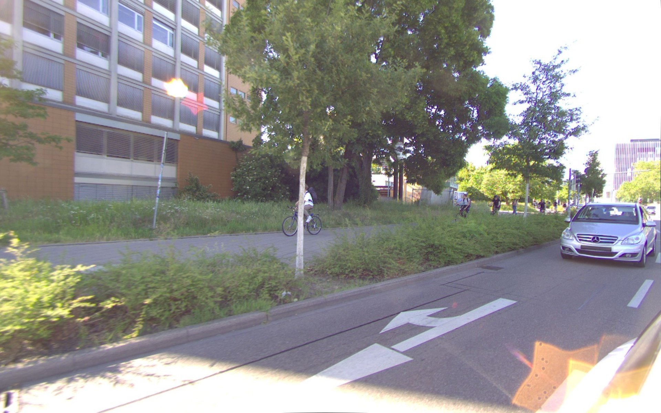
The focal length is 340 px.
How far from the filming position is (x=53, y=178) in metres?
15.6

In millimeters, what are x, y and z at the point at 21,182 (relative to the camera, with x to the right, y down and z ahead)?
(-12971, -810, 14551)

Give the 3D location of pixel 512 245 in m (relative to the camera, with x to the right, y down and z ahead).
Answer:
(5.56, 1.23, 10.17)

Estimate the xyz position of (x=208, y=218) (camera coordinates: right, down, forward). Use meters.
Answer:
(-4.00, 0.52, 11.62)

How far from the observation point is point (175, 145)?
21.4 m

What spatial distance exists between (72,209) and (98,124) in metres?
8.41

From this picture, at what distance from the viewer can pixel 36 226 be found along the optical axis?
357 inches

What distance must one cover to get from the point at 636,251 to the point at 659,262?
1.31 metres

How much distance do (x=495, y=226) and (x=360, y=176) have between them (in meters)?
15.3

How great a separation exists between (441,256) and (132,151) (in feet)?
58.4

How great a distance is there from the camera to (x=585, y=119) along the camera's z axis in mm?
12400

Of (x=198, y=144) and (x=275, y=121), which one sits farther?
(x=198, y=144)

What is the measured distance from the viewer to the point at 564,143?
41.1ft

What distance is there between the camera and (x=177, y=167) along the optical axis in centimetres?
2152

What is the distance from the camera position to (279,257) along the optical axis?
25.9ft

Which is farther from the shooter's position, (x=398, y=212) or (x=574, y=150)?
(x=398, y=212)

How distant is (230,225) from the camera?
11.3m

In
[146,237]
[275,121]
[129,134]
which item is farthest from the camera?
[129,134]

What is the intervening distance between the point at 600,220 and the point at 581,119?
16.6 feet

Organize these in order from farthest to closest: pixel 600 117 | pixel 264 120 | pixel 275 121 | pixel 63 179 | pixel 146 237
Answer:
1. pixel 63 179
2. pixel 600 117
3. pixel 146 237
4. pixel 264 120
5. pixel 275 121

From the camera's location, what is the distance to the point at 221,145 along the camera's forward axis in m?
24.5

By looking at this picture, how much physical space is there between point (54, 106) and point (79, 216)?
8810mm

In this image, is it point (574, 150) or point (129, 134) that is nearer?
point (574, 150)
